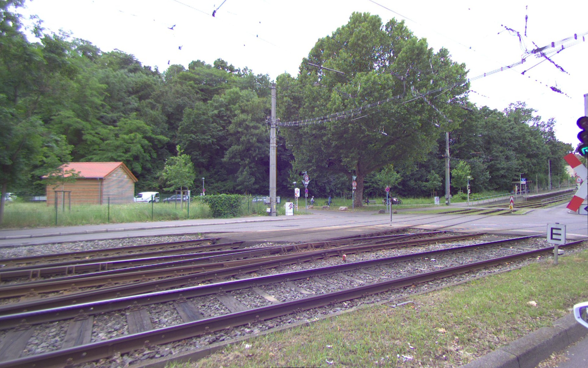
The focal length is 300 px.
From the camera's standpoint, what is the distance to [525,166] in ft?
219

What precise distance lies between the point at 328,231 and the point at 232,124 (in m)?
42.7

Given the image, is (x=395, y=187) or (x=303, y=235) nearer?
(x=303, y=235)

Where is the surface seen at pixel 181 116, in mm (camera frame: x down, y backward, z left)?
(-11924, -53543, 20362)

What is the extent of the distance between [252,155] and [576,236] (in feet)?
171

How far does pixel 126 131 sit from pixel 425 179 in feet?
185

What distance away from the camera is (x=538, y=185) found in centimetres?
7564

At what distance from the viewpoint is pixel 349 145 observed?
3394 centimetres

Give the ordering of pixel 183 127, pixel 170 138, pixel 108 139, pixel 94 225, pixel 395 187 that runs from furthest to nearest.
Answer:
pixel 395 187 > pixel 170 138 > pixel 183 127 > pixel 108 139 > pixel 94 225

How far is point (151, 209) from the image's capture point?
21.2m

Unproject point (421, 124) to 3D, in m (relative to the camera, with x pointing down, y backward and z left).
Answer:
(-6.39, -32.71, -13.63)

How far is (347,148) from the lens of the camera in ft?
105

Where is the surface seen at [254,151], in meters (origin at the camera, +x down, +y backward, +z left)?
(-5.60, -50.64, 6.96)

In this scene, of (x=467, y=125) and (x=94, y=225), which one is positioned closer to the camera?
(x=94, y=225)

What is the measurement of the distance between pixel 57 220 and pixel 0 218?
248cm

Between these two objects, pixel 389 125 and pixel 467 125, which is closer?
pixel 389 125

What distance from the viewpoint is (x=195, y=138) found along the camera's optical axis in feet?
163

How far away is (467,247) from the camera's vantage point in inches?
370

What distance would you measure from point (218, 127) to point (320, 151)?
2275cm

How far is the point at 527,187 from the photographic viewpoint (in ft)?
229

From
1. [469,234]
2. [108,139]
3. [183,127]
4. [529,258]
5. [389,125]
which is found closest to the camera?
[529,258]

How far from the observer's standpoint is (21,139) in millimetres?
15566

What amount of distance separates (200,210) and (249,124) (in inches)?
1172
